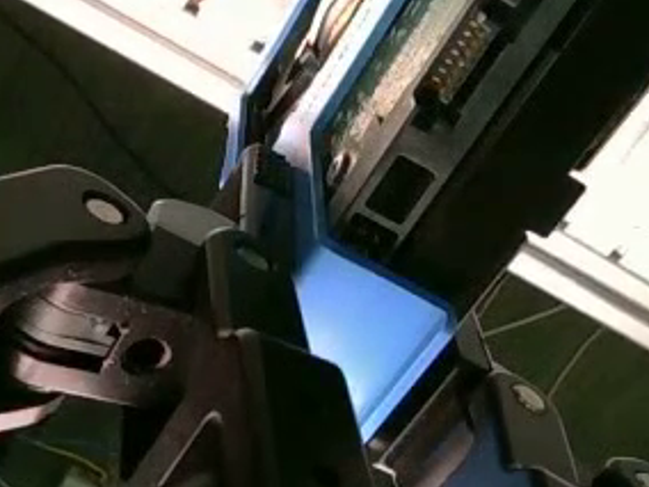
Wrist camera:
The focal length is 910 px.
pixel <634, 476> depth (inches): 5
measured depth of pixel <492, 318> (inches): 60
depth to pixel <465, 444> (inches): 5
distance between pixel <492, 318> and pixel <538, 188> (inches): 56
